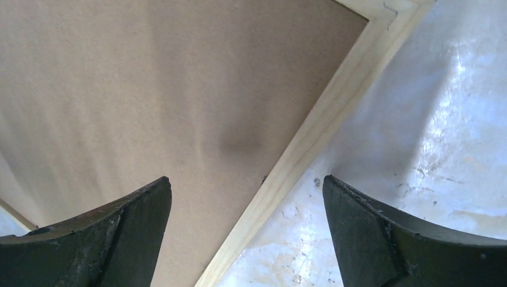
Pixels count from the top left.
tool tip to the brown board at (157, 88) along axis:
5.7 cm
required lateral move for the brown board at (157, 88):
left
